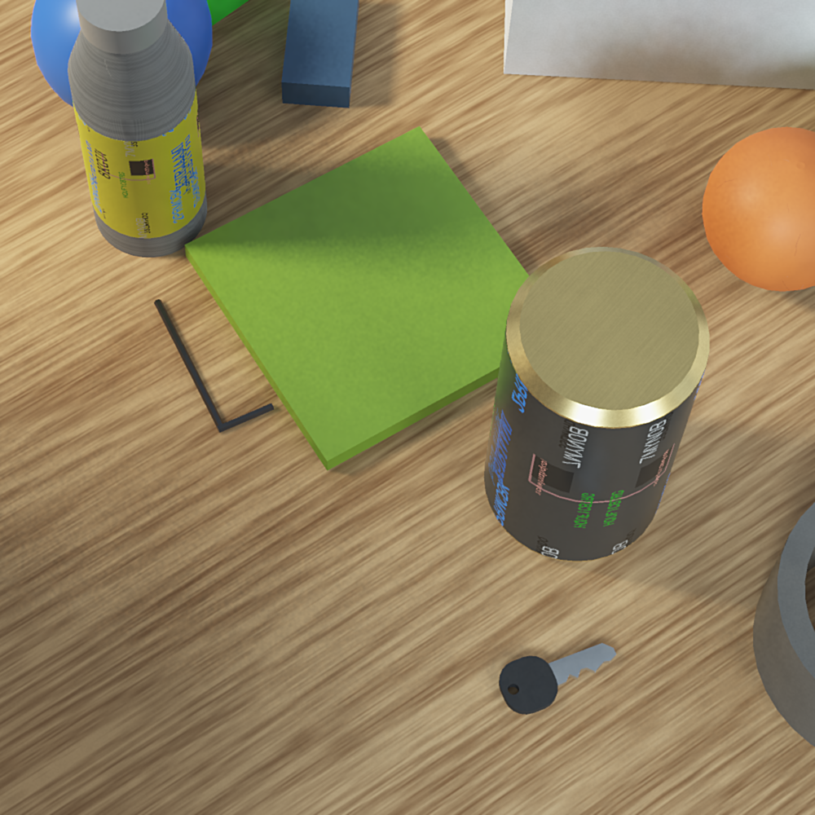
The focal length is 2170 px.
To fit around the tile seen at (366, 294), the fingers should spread 10.8 cm.
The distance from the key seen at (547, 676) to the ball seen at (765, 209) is 18.9 cm.
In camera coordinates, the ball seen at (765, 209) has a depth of 79.9 cm.
